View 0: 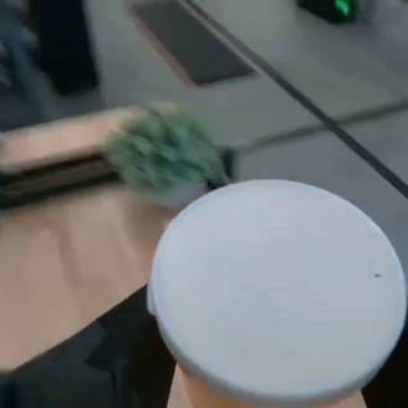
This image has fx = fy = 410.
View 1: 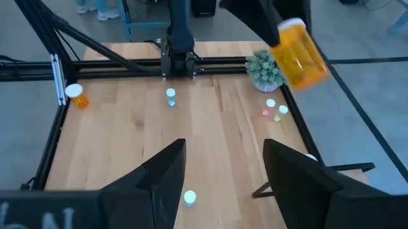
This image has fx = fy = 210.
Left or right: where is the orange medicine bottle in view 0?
right

